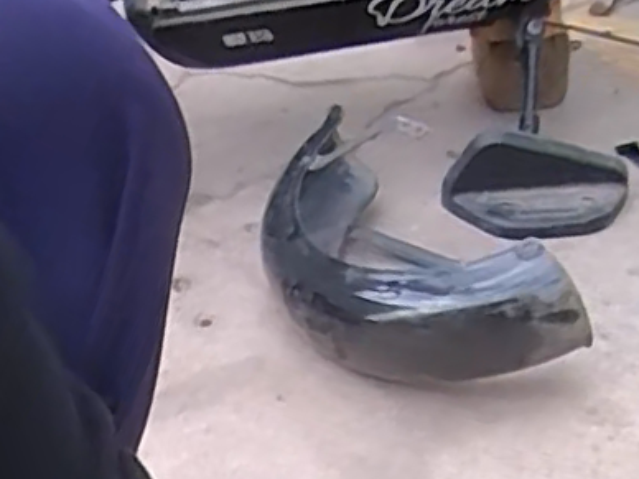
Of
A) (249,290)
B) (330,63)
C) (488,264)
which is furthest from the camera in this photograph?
(330,63)

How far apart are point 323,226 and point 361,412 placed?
24.6cm

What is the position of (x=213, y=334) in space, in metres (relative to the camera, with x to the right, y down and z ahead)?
(-0.099, 0.090, 0.883)

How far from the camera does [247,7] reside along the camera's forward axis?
100.1cm

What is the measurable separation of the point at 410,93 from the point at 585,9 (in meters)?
0.375

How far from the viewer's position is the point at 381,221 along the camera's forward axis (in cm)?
102.8

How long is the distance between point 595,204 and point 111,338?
2.610 feet

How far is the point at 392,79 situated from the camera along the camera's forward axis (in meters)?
1.336

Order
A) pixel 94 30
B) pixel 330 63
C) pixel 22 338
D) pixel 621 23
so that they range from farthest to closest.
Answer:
pixel 621 23
pixel 330 63
pixel 94 30
pixel 22 338

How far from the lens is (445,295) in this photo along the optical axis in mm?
735

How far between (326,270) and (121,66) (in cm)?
49.3

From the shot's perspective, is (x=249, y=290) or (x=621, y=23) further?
(x=621, y=23)

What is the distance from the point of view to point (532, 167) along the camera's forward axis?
99.2 cm

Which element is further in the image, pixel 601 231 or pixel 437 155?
pixel 437 155

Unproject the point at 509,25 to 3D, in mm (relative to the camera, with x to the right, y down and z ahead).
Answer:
(223, -251, 1076)

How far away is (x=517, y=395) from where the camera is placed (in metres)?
0.766

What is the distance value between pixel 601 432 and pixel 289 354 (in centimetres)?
28.9

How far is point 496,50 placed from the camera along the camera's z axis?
3.921ft

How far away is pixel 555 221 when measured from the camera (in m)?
0.971

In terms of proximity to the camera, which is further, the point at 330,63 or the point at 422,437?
the point at 330,63

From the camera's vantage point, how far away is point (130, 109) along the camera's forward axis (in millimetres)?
290

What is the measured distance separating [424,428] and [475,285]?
0.423ft

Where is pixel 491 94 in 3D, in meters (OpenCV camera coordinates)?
(0.246, -0.207, 1.308)
